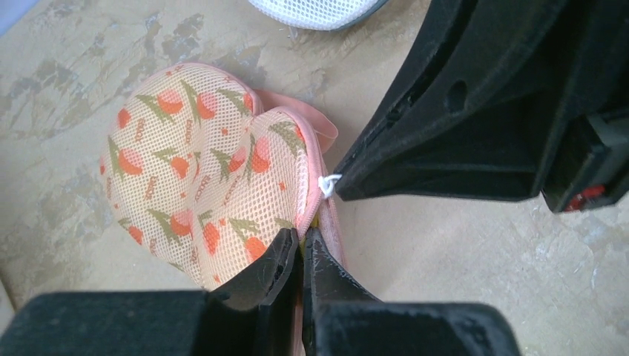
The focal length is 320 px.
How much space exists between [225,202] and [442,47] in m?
0.154

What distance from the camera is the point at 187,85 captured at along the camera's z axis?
279 millimetres

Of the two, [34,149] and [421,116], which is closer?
[421,116]

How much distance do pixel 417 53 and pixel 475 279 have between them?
23.4 cm

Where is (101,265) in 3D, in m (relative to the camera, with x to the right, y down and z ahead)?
(-0.223, 0.087, 0.324)

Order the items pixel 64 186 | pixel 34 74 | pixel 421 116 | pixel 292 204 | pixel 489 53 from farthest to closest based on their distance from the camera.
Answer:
pixel 34 74, pixel 64 186, pixel 292 204, pixel 421 116, pixel 489 53

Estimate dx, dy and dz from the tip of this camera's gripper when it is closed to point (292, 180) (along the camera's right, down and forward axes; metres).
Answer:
(-0.006, -0.024, 0.012)

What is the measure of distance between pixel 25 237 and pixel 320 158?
375 millimetres

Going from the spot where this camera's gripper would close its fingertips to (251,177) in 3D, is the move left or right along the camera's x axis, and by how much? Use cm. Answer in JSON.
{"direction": "left", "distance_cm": 3.3}

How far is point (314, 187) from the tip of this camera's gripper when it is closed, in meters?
0.022

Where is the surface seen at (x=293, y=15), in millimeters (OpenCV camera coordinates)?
(-22, -145, 279)

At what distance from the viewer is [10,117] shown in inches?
14.65

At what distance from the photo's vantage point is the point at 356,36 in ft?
1.071

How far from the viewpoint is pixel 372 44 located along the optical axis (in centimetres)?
32.2

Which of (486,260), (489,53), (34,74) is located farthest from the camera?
(34,74)

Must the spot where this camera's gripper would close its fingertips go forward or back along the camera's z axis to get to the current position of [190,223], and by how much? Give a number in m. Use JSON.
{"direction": "forward", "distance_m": 0.118}

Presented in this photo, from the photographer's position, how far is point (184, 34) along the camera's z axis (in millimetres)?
357

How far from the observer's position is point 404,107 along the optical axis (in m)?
0.113

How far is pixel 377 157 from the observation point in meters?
0.120

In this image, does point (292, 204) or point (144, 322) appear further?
point (292, 204)

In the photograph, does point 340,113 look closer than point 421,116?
No

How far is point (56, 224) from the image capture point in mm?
340

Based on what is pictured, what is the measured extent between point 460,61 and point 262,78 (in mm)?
279

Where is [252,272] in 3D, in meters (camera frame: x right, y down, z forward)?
(-0.019, 0.026, 0.090)

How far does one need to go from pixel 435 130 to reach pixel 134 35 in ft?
1.309

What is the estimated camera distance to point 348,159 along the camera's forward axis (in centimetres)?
14.0

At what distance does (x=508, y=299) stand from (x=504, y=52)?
26.6 cm
